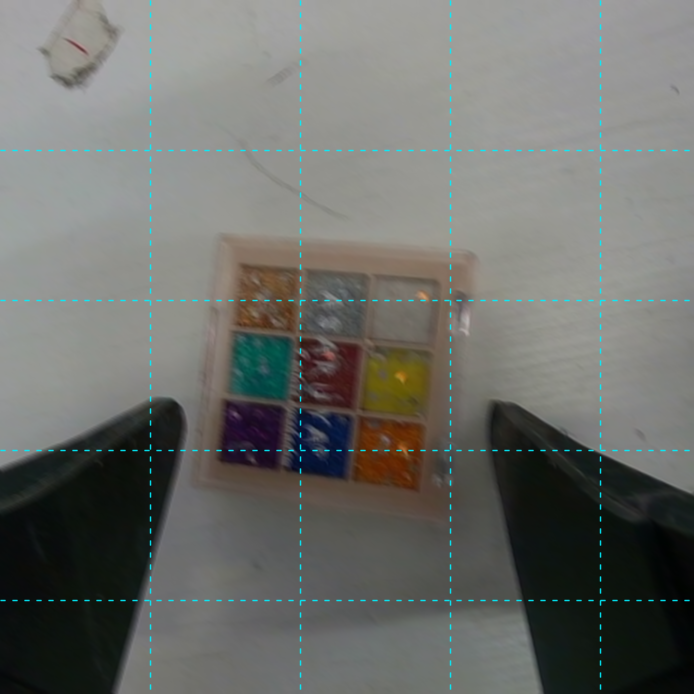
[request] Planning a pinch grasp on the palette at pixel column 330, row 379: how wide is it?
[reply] 0.072 m
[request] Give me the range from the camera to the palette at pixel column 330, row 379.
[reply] 0.157 m
